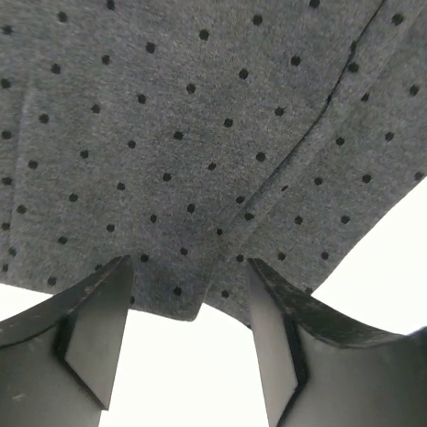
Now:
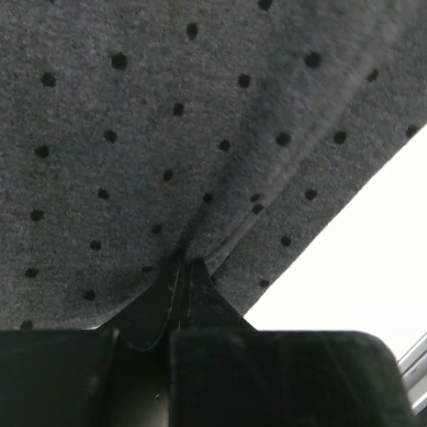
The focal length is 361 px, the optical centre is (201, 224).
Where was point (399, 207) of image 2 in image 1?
out of view
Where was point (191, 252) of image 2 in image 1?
moved
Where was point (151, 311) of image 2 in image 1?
on the gripper
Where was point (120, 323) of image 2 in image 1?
on the gripper
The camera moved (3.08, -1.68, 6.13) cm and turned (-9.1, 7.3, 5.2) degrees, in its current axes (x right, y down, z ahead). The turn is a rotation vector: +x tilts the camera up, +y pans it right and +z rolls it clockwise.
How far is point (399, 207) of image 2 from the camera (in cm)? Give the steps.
In image 1: out of view, so can't triangulate
Depth by eye ≈ 15.3 cm
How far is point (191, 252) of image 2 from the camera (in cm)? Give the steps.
In image 1: it moved, so can't triangulate
Depth by eye ≈ 13.3 cm
